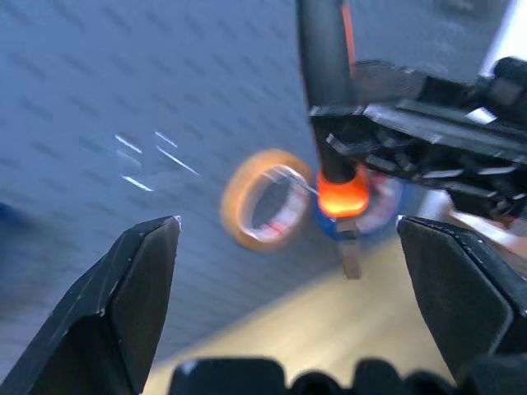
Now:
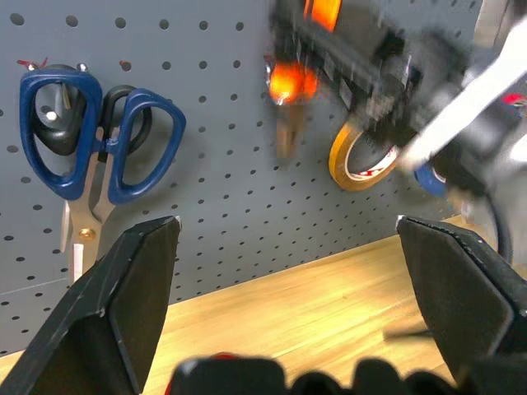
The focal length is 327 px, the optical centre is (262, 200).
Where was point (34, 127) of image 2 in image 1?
out of view
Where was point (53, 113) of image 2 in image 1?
out of view
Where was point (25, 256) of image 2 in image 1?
out of view
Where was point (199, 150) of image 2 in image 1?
[61, 228]
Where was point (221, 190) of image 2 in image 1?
hidden
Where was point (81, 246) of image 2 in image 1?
out of view
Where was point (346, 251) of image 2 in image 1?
[269, 302]
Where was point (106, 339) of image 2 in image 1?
on the gripper
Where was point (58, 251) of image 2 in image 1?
out of view
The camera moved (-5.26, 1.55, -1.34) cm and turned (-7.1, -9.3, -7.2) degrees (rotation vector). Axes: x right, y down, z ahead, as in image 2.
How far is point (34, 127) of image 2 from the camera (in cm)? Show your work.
Match in image 1: out of view, so can't triangulate
Estimated depth ≈ 17.4 cm
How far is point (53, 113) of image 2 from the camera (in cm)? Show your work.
Match in image 1: out of view, so can't triangulate
Estimated depth ≈ 18.2 cm
